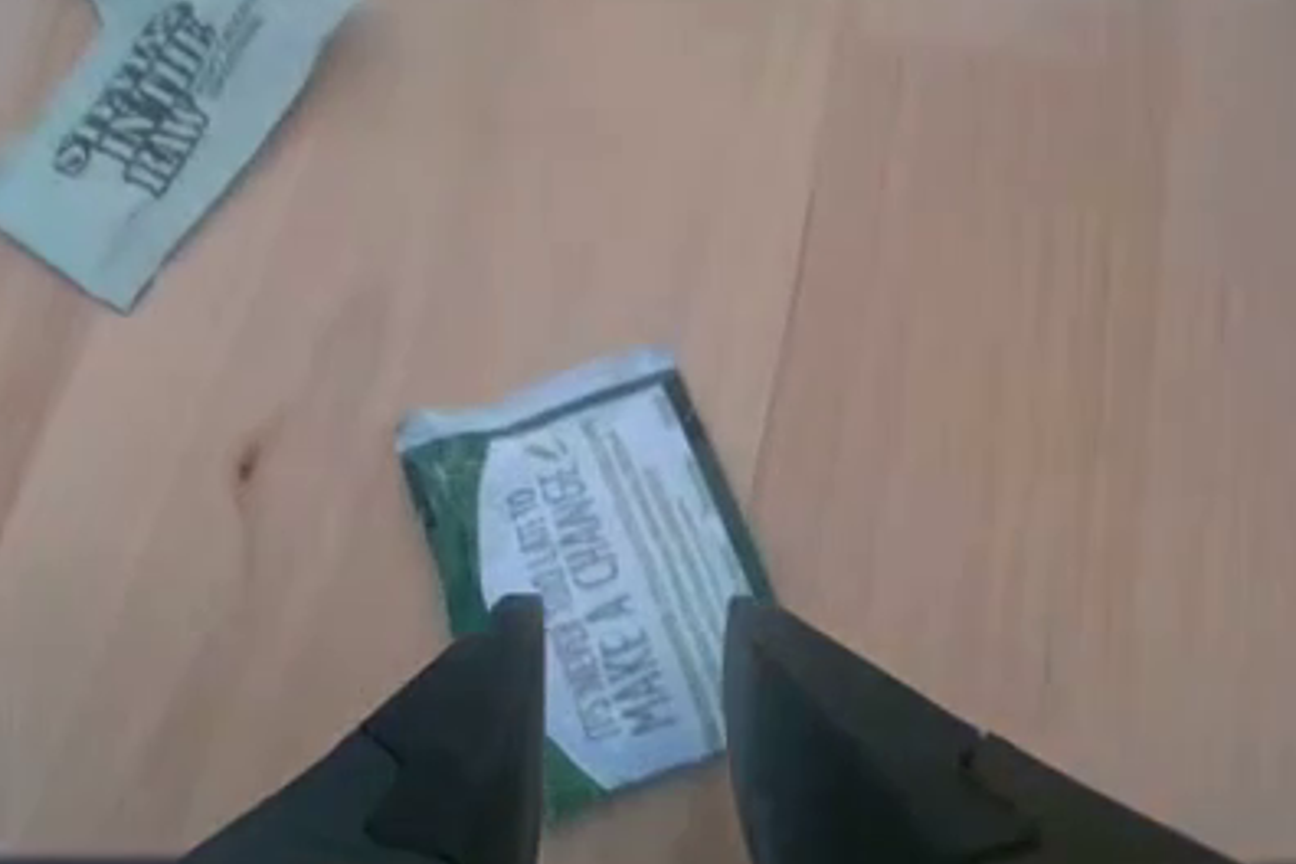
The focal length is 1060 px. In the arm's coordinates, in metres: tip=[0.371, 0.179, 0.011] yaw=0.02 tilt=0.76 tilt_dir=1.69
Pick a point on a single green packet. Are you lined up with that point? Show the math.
Single green packet: at (587, 564)
Going straight down, the gripper lands at: (643, 691)
Gap right in the image: about -0.007 m
Gap up in the image: about 0.015 m
Image right, in the arm's axes = (cos(yaw), sin(yaw)) = (cos(0.02), sin(0.02)) = (1.000, 0.020)
Image up, in the arm's axes = (-sin(yaw), cos(yaw)) = (-0.020, 1.000)
Move = gap right * image right + gap up * image up = -0.007 * (1.000, 0.020) + 0.015 * (-0.020, 1.000) = (-0.007, 0.015) m
Target = tip + move = (0.371, 0.179) + (-0.007, 0.015) = (0.364, 0.194) m
Distance to move = sqrt((-0.007)^2 + 0.015^2) = 0.017 m
Lined up (within 0.02 m)? 0.017 < 0.02, so yes
